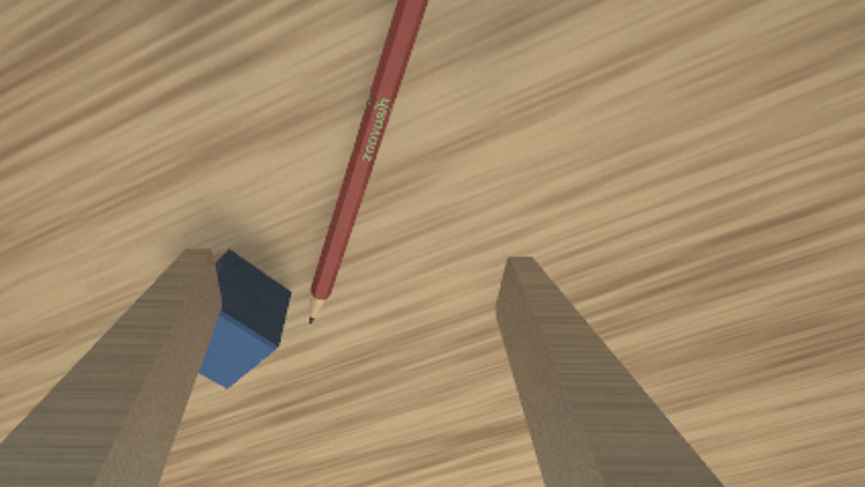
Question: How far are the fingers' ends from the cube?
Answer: About 5.6 cm.

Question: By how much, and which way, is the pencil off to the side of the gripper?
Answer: 0.8 cm right.

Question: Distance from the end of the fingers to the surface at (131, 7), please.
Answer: About 9.2 cm.

